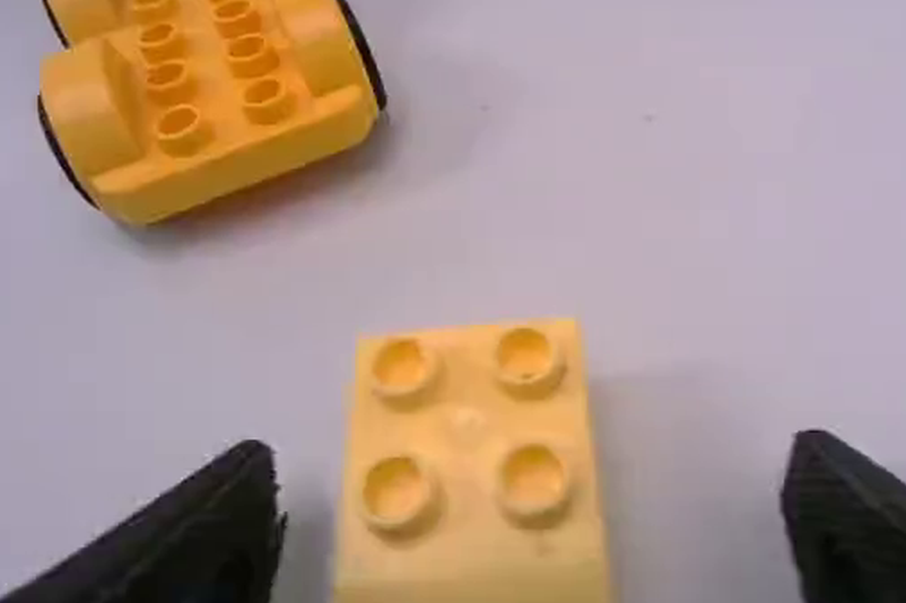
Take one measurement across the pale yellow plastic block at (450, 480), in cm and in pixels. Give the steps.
Actual size ≈ 3.0 cm
Edge pixels: (345, 480), (598, 480)
Size in pixels = 598 − 345 = 253 px
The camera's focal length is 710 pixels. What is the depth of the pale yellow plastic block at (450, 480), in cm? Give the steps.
Distance from the camera = focal length × actual size ÷ size in pixels = 710 × 3.0 ÷ 253 = 8.4 cm
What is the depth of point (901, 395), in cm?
11.0
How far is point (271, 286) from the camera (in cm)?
13.5
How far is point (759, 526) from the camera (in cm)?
9.9
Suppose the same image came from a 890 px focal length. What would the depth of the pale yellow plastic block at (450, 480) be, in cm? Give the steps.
Distance from the camera = focal length × actual size ÷ size in pixels = 890 × 3.0 ÷ 253 = 10.6 cm
